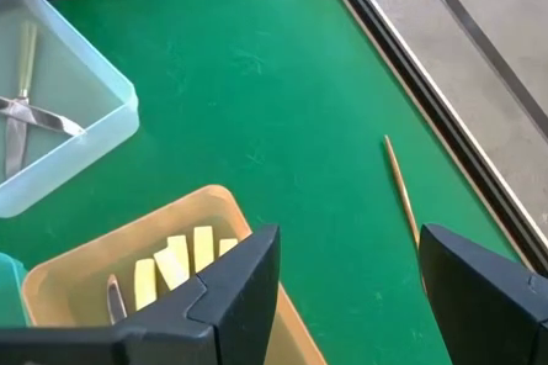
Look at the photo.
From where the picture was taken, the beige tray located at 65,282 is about 37.3cm away.
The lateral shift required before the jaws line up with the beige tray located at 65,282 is 25.4cm left.
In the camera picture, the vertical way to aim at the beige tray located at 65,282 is down.
